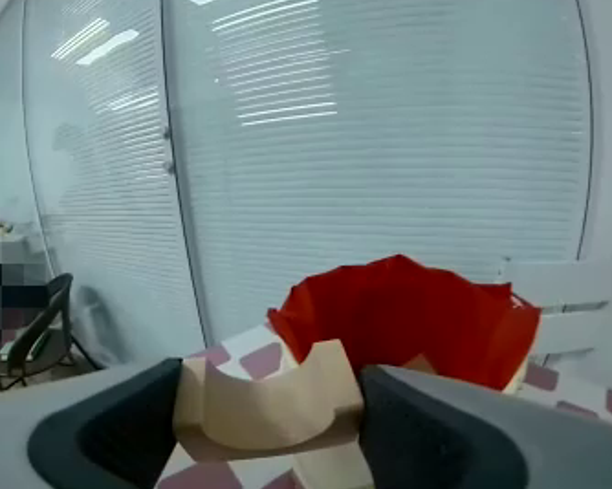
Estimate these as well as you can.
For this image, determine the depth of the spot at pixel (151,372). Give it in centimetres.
7.0 centimeters

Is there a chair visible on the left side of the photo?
Yes, a dark chair is visible on the left side.

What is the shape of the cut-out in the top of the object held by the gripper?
The cut-out is a curved, roughly semicircular shape.

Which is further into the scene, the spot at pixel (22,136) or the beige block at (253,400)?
the spot at pixel (22,136)

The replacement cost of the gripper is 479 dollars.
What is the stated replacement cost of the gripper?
The stated replacement cost of the gripper is 479 dollars.

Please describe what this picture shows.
The picture shows a gripper holding a beige, arch-shaped block in front of an open red item on a patterned surface, with glass panels and blinds in the background.

